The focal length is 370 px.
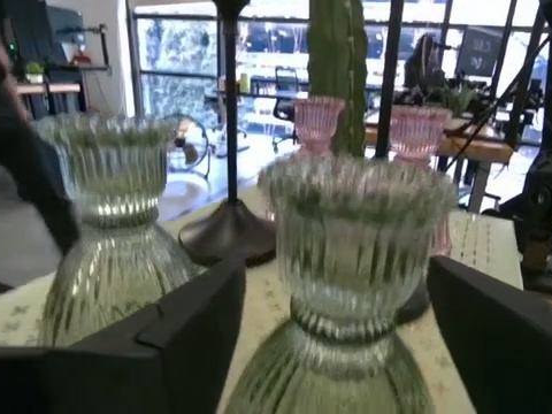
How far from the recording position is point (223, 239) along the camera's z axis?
8.97 inches

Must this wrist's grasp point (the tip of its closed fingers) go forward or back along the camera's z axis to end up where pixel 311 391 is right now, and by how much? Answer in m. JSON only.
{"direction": "back", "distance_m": 0.025}

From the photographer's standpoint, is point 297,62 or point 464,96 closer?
point 464,96

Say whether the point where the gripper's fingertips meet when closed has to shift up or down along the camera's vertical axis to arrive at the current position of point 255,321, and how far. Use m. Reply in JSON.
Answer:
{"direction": "down", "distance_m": 0.035}

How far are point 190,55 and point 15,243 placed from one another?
305.8 cm

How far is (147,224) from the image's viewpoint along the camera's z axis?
13.6 cm

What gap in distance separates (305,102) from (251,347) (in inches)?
6.74

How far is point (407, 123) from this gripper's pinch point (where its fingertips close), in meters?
0.15

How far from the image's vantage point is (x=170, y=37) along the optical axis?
4.55 metres

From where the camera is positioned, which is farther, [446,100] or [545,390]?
[446,100]

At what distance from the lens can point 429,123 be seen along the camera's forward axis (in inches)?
8.65

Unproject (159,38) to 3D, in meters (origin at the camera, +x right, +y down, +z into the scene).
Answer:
(-1.392, -2.024, 4.597)

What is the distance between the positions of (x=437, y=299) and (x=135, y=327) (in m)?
0.07

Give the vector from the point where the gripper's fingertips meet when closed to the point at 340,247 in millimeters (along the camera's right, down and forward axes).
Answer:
(-7, -13, -40)

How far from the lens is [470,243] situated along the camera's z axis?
0.856 feet

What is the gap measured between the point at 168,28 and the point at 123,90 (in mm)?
920

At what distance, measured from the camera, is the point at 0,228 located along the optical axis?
2463 mm

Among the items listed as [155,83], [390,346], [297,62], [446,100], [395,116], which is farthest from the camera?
[155,83]

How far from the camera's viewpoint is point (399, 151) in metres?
0.23

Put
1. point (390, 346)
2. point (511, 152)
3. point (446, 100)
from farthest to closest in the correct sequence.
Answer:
point (446, 100) > point (511, 152) > point (390, 346)

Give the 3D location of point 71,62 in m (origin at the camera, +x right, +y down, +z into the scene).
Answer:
(-1.944, -1.380, 3.715)

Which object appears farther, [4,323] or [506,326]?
[4,323]

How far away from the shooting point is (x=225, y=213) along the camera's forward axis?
9.37 inches

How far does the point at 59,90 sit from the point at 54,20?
0.84 meters

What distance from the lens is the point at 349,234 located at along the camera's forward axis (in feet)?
0.22

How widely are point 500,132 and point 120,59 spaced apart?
4.05m

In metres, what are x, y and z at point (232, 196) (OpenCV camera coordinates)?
(-0.027, -0.007, 0.242)
